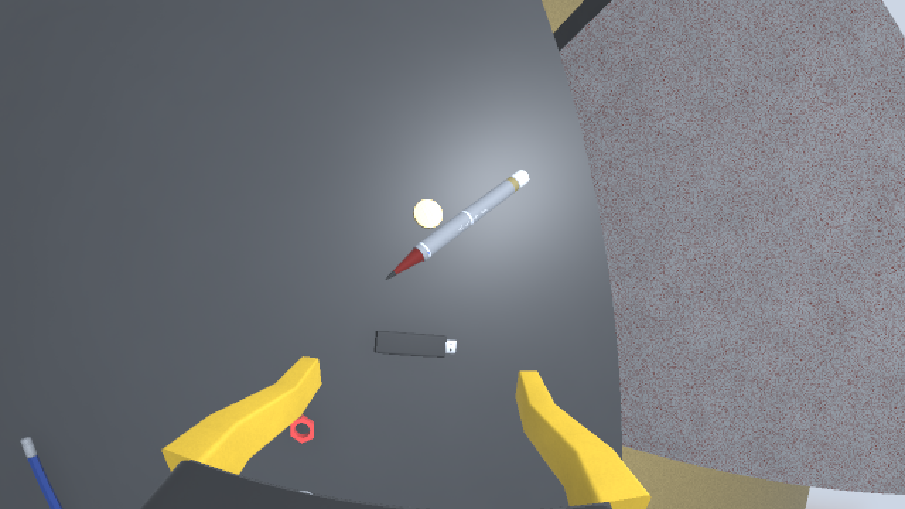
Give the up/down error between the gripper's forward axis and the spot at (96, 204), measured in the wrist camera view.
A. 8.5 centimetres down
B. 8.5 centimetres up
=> B
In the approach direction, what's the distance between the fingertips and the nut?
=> 0.8 centimetres
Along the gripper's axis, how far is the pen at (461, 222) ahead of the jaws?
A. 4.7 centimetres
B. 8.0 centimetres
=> B
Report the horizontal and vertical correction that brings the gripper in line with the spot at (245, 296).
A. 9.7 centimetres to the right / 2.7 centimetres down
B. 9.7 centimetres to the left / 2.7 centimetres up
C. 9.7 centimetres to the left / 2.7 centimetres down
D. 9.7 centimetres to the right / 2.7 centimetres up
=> B
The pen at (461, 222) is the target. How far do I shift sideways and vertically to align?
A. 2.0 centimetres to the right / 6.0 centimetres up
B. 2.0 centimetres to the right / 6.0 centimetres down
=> A
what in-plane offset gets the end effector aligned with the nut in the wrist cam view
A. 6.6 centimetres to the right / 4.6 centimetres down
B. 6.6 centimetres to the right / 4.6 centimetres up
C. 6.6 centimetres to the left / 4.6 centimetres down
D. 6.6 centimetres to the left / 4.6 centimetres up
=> C
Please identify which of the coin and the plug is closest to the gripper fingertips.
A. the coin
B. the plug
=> B
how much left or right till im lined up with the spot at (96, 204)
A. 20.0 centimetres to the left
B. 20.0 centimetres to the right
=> A
